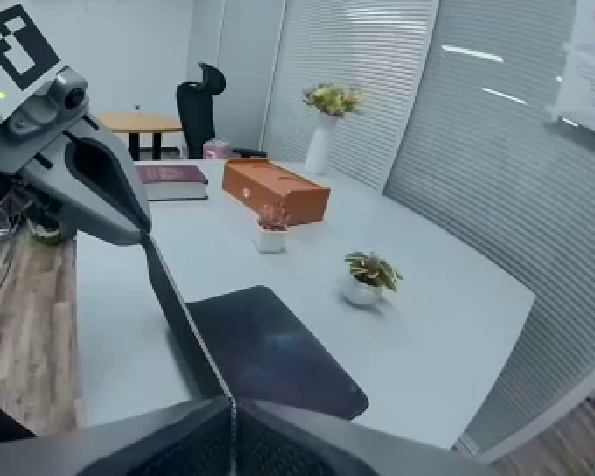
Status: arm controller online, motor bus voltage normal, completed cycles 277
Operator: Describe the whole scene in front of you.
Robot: A pale table in an office holds a dark, flat item with rounded corners, two small potted plants, an orange-brown box, a thick dark red book and a white vase of flowers. Gripper parts are visible at the left and along the bottom of the view. Behind the table are a black office chair, a round wooden table and glass panels with blinds.
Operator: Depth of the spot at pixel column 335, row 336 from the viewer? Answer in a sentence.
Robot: The spot at pixel column 335, row 336 sits about 32.2 cm away.
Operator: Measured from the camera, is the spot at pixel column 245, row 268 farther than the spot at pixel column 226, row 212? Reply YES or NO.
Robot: NO
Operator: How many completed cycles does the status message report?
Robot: It reports 277 completed cycles.
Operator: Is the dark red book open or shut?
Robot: The book is shut.
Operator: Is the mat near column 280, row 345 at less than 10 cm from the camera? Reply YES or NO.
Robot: NO
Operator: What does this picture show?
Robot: It shows a gripper over an office table with small plants, a box, a book and a vase of flowers on it.
